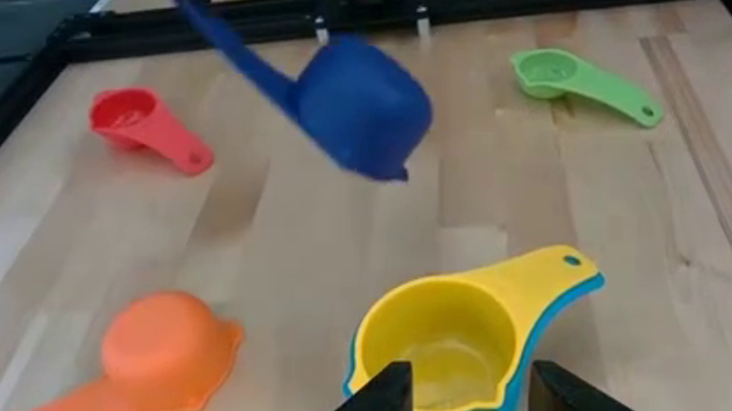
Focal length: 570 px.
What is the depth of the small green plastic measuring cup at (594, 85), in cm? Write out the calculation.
True size ≈ 12.2 cm
Opposite edges: (513, 64), (655, 102)
Apparent size = √((655 - 513)² + (102 - 64)²) = 147 px
Depth = focal length · true size / apparent size = 570 · 12.2 / 147 = 47.3 cm
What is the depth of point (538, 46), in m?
0.550
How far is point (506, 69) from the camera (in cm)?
53.1
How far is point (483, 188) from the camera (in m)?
0.426
